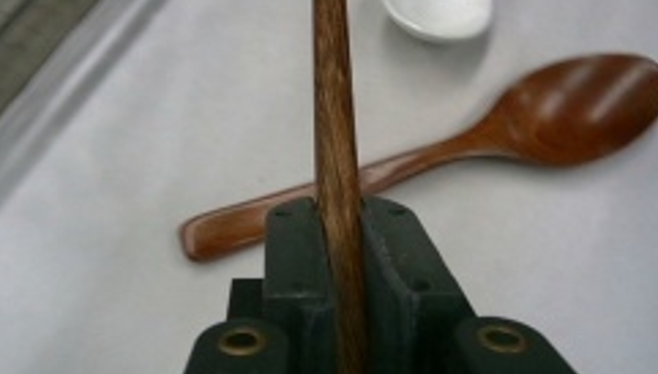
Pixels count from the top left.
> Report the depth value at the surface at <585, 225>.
216 mm
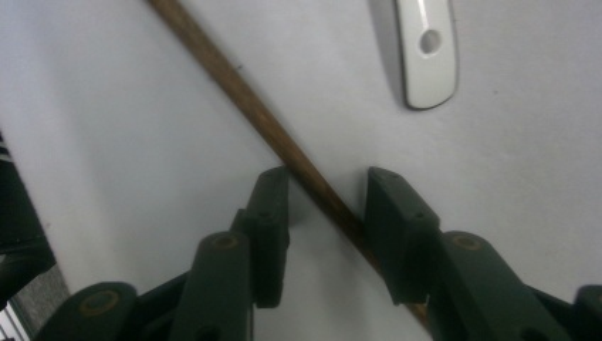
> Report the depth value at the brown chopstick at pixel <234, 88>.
100 mm
